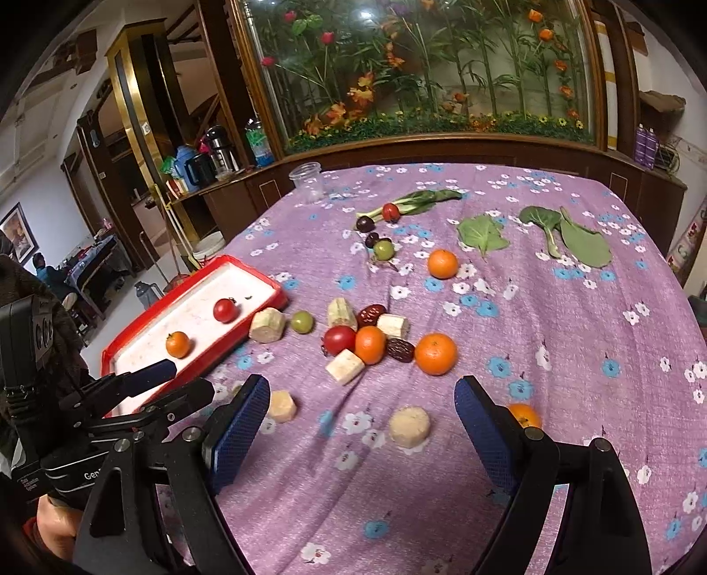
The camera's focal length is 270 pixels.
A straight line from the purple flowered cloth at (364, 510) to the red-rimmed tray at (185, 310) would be 15 inches long.
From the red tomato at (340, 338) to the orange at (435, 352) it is 3 inches.
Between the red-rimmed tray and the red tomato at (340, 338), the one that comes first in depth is the red tomato.
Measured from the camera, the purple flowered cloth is 6 inches away.
